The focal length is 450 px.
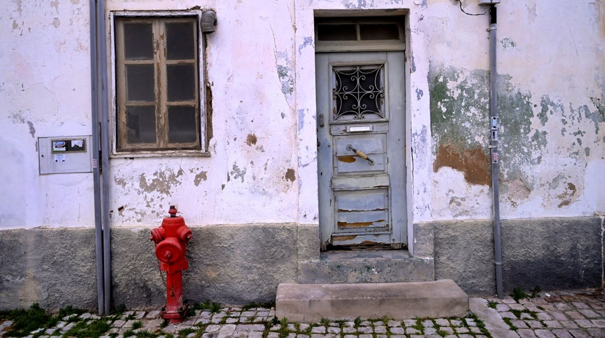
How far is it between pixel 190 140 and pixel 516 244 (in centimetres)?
355

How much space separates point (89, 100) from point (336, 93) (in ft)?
8.27

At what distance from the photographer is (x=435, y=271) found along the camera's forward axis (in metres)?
4.62

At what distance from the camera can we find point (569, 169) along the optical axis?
15.5 ft

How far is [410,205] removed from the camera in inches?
184

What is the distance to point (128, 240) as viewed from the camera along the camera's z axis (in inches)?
177

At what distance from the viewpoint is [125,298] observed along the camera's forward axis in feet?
14.9

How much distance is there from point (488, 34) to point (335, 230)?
2.59 metres

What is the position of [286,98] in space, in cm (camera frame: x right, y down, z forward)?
(-17, -72, 453)

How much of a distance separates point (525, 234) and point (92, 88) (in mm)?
4637

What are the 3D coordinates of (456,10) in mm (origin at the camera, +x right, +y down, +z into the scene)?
(1576, -1625, 4590)

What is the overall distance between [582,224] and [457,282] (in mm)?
1463

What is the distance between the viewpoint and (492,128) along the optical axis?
4.63 metres

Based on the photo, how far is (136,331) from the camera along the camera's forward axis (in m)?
4.02

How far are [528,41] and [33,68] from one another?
16.5 feet

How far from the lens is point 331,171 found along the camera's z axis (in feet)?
15.8

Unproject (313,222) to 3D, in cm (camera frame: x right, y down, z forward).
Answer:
(12, 54, 452)

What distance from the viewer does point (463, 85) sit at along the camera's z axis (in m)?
4.64
